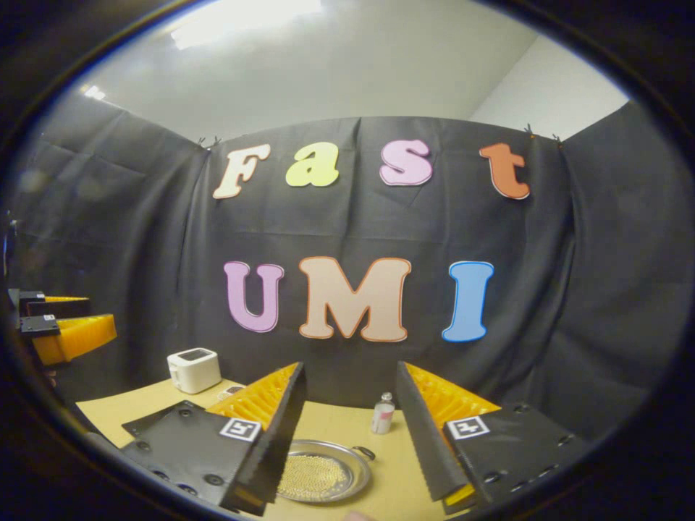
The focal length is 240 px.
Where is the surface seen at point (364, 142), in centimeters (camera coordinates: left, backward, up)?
(-6.4, -78.8, 52.0)

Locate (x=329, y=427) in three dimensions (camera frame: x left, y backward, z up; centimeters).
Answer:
(6.3, -58.2, -63.1)

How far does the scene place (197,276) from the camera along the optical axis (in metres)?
0.855

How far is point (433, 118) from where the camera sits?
0.751 metres

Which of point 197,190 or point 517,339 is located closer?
point 517,339

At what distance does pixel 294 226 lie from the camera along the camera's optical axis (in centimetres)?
80.0

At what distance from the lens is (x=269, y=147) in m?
0.848

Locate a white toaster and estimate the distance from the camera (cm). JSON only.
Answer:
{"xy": [194, 369], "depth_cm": 62.0}

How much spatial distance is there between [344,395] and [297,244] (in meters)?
0.657

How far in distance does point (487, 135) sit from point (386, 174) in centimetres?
51.0

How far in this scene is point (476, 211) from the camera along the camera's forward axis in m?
0.691

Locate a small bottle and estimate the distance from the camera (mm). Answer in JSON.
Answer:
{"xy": [384, 414], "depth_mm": 531}

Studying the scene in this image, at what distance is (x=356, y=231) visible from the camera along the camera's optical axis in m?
0.760

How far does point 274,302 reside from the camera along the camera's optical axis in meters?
0.787

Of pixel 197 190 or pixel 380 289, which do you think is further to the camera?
pixel 197 190

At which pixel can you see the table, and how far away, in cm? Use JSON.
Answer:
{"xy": [350, 426], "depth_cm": 59.2}

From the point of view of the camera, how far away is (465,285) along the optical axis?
68.3 cm

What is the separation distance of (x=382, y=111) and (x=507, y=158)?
3.636 ft

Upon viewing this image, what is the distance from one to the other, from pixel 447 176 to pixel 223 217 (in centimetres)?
88.8
